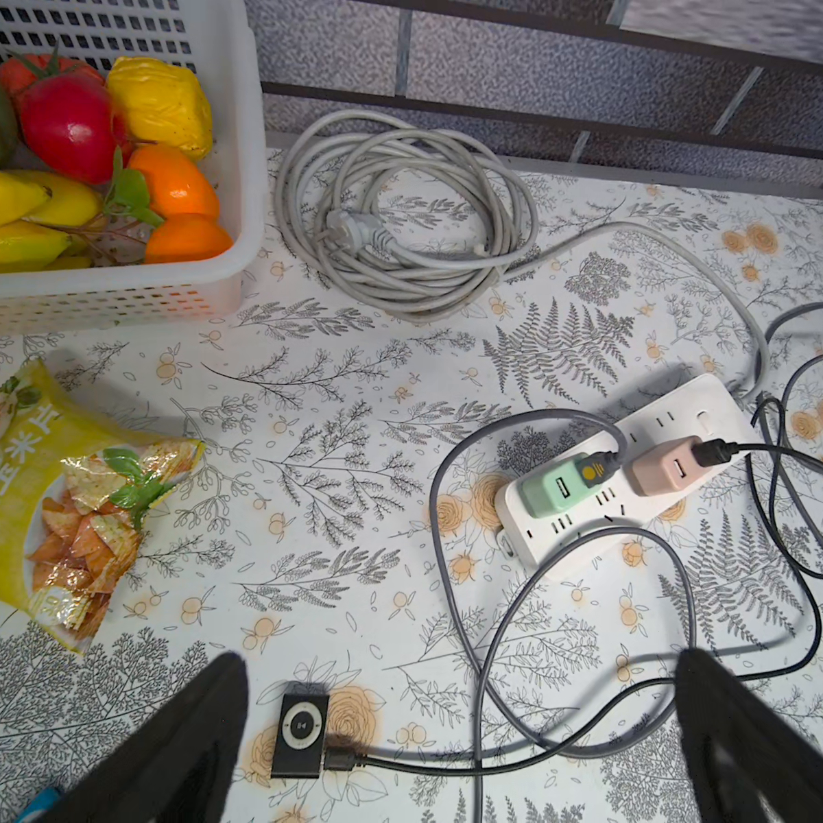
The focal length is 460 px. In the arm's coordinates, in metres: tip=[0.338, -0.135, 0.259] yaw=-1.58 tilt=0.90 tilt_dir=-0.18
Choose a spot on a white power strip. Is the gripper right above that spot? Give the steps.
White power strip: at (697, 409)
Where the gripper would land: (383, 640)
Gap right in the image ~ 0.251 m
Gap up in the image ~ 0.164 m
Image right, in the arm's axes = (cos(yaw), sin(yaw)) = (cos(-1.58), sin(-1.58)) = (-0.009, -1.000)
Image up, in the arm's axes = (-sin(yaw), cos(yaw)) = (1.000, -0.009)
Move = gap right * image right + gap up * image up = 0.251 * (-0.009, -1.000) + 0.164 * (1.000, -0.009) = (0.162, -0.252) m
New position = tip + move = (0.338, -0.135) + (0.162, -0.252) = (0.500, -0.387) m
Distance to move = sqrt(0.162**2 + (-0.252)**2) = 0.300 m
Lined up (within 0.02 m)? 0.300 >= 0.02, so no
